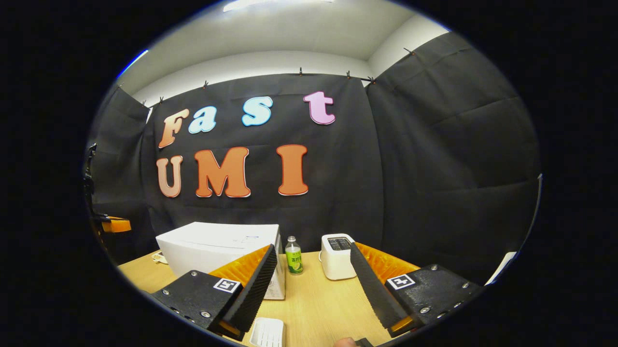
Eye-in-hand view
Operator: Report the depth value at the green-labelled bottle located at (x=293, y=255). In cm, please. Answer in JSON.
Robot: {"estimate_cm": 53.3}
Operator: Report the depth value at the microwave located at (x=217, y=248). In cm, please. Answer in JSON.
Robot: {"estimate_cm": 31.9}
Operator: If I'm looking through this camera, how far away is the point at (x=405, y=209) (cm)? Answer in JSON.
Robot: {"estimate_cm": 73.5}
